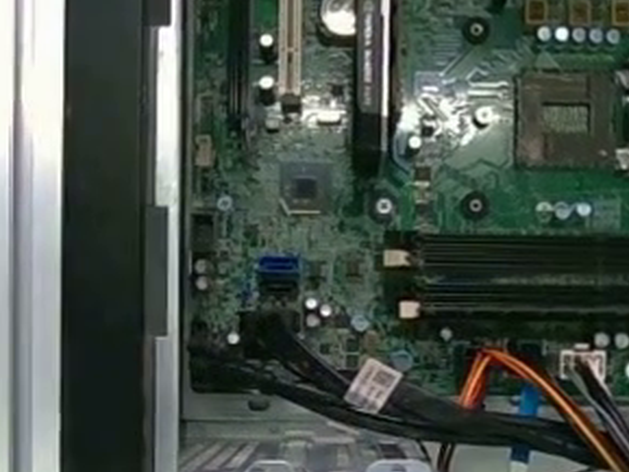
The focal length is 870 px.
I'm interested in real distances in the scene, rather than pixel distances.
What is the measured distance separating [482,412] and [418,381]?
0.062 metres

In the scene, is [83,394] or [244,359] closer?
[83,394]

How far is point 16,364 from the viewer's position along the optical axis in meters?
0.381

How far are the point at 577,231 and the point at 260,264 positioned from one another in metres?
0.135

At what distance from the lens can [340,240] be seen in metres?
0.367

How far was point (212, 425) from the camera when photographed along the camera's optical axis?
36.0 cm

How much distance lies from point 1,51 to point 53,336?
12.8cm

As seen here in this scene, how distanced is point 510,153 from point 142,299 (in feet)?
0.690

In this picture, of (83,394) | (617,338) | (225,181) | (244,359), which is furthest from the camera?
(225,181)

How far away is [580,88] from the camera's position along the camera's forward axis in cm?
37.3

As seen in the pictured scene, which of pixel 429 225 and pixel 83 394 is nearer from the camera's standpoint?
pixel 83 394

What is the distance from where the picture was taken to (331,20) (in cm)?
37.4

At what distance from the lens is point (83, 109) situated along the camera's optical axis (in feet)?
0.702

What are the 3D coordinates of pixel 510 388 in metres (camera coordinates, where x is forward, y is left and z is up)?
(0.332, -0.077, -0.060)

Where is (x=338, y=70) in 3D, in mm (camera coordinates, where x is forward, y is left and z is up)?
(374, -11, 68)

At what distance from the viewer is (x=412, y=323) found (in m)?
0.360

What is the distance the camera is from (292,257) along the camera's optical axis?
1.181ft

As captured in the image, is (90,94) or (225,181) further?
(225,181)

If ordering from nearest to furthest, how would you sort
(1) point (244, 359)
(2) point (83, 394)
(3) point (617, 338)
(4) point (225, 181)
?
(2) point (83, 394), (1) point (244, 359), (3) point (617, 338), (4) point (225, 181)

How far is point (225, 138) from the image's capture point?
0.374 m

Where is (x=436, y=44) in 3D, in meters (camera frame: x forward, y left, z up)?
(0.380, -0.052, 0.081)

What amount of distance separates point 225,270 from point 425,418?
0.115m

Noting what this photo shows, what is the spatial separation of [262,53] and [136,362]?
0.199 m
